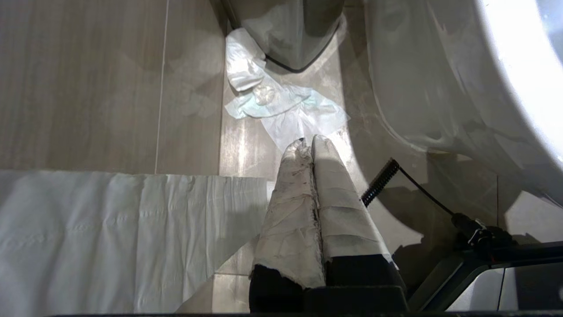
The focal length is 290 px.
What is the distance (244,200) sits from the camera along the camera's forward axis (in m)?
0.453

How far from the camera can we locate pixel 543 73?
21.0 cm

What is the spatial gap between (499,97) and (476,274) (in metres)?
0.265

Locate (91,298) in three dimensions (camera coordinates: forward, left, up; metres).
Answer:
(0.129, 0.086, -0.062)

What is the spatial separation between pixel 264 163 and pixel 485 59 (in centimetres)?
47.4

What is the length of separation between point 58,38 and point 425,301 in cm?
51.9

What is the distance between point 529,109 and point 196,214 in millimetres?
271

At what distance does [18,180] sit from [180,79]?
38.5 centimetres

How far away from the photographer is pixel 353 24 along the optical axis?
2.226 feet

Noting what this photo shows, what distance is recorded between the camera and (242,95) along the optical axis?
0.649m

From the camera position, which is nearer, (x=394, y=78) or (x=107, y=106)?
(x=107, y=106)

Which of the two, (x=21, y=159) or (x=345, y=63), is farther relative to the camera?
(x=345, y=63)

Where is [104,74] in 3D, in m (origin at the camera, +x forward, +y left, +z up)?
(0.276, 0.171, 0.084)

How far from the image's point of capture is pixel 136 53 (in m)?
0.327

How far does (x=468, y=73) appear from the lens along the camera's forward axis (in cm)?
24.9

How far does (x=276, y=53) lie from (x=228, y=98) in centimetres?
14.7

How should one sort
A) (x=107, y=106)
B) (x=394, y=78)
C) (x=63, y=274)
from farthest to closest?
(x=394, y=78)
(x=107, y=106)
(x=63, y=274)

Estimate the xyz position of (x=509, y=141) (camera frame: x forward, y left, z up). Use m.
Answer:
(0.232, -0.186, 0.016)

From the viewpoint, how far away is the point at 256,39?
0.611 metres

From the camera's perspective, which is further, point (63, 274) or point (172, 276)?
point (172, 276)

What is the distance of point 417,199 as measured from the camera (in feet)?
2.045

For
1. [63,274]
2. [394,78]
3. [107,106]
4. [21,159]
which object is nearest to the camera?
[63,274]

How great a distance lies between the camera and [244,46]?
638 millimetres
